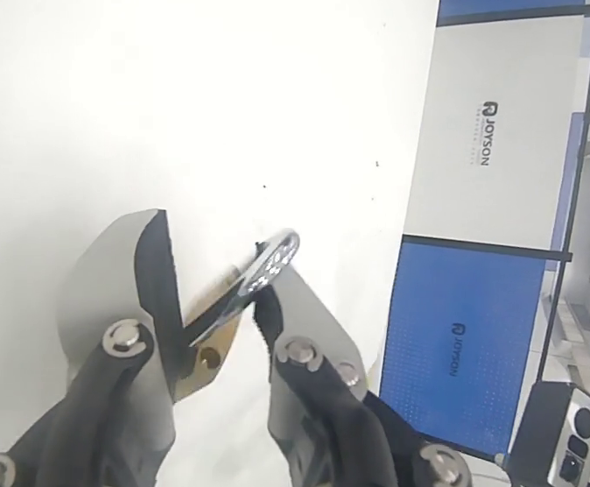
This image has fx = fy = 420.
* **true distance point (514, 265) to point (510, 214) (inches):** 13
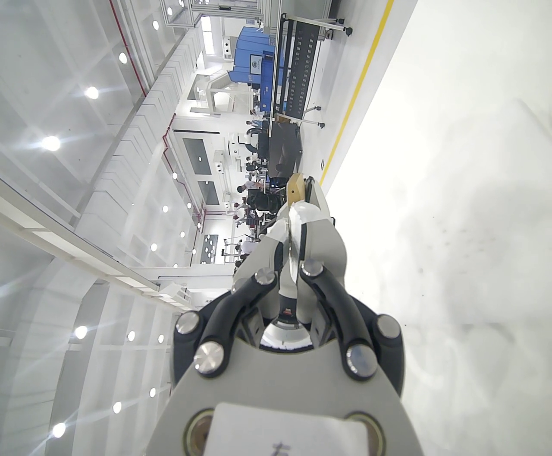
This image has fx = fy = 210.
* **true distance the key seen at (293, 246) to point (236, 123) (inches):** 266
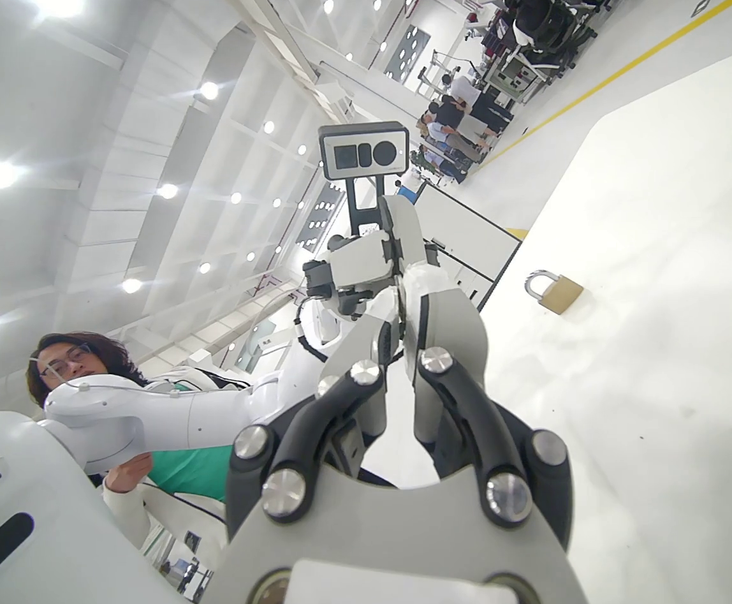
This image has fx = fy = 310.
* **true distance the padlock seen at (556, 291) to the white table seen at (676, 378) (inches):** 7
